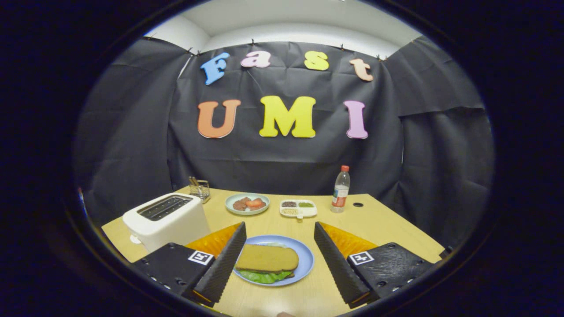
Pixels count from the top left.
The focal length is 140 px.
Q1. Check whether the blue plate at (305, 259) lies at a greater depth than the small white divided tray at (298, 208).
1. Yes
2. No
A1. 2. No

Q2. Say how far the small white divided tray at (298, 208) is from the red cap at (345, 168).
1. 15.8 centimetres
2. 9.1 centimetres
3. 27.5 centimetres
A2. 3. 27.5 centimetres

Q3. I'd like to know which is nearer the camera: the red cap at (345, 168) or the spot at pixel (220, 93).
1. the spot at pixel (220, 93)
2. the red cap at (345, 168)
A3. 2. the red cap at (345, 168)

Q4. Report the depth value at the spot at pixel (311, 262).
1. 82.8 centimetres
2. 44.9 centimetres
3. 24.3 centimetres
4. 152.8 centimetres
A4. 3. 24.3 centimetres

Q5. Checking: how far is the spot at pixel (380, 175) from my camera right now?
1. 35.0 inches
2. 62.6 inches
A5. 1. 35.0 inches

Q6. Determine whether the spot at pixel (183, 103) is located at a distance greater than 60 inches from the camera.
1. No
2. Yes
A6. 1. No

